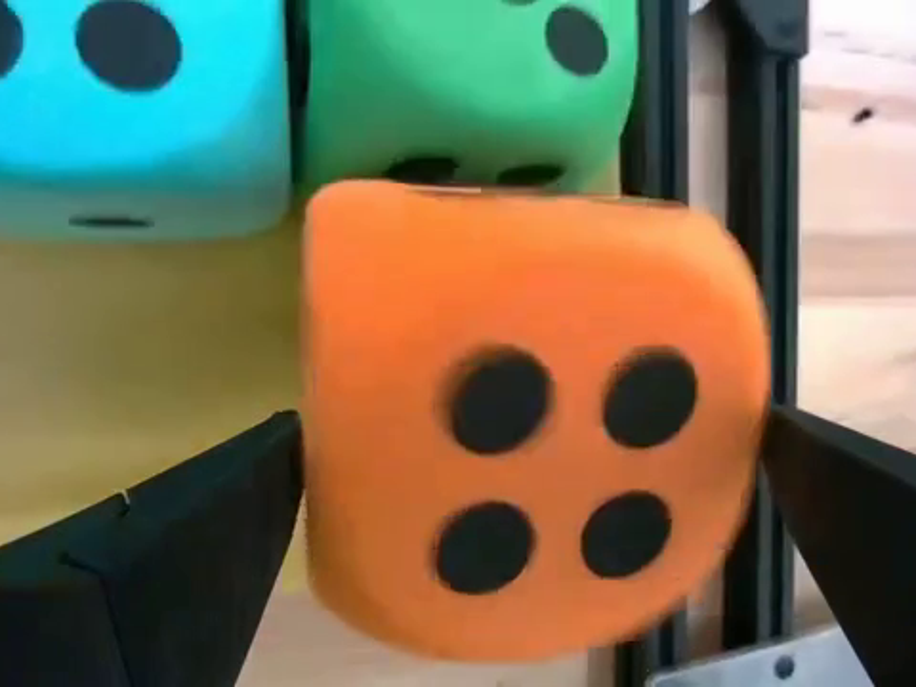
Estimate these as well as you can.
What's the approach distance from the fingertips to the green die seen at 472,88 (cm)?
4.6 cm more.
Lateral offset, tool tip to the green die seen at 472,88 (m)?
Estimate: 0.015 m to the left.
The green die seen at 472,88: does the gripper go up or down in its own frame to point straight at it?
It's up in the gripper's frame.
